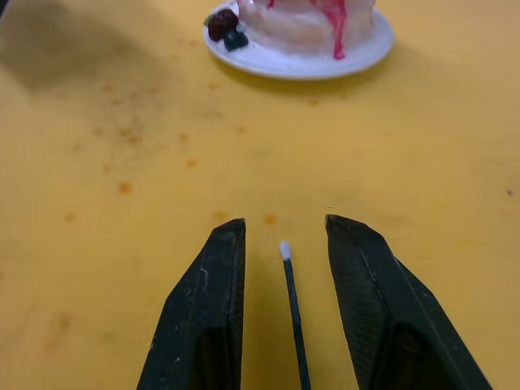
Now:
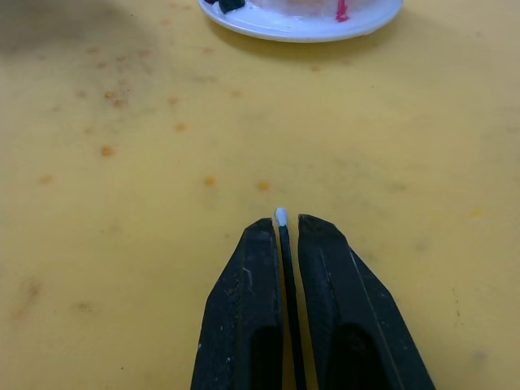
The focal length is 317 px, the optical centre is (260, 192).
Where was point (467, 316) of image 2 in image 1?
hidden
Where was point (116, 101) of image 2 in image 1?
[131, 139]
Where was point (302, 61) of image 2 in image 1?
[303, 96]
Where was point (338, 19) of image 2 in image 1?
[335, 58]
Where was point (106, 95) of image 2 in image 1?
[121, 132]
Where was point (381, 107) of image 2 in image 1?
[377, 141]
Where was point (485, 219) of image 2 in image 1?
[473, 249]
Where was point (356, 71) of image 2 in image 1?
[353, 105]
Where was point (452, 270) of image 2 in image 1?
[443, 298]
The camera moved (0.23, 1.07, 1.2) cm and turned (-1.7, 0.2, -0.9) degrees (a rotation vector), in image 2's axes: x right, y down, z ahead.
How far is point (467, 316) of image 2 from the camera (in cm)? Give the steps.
Match in image 1: hidden, so can't triangulate
Estimated depth ≈ 9.5 cm
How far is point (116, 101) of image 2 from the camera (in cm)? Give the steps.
Match in image 1: (131, 139)
Lens distortion: small
Without the rotation = (131, 139) rotated by (1.7, -0.2, 0.9) degrees = (130, 127)
Disparity in y = 127 − 101 = 26 px
Pixels from centre = 127 − 192 = -65 px
Depth = (focal length × move down − pixels from centre × move ahead) / disparity = (317 × 1.07 − (-65) × 1.2) / 26 = (339.19 − (-78)) / 26 = 417.19 / 26 = 16.0 cm
